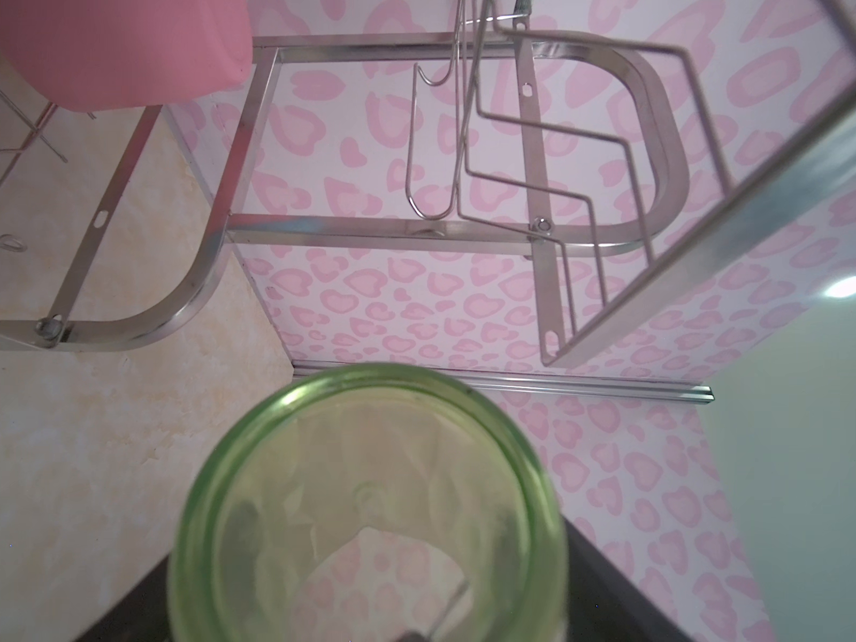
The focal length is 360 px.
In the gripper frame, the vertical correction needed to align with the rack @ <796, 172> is 3.2 inches up.
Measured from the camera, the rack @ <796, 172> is 2.4 inches away.
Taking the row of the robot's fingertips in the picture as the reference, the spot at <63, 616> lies below it.
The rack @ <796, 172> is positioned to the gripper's right.
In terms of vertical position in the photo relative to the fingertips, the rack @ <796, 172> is further up.
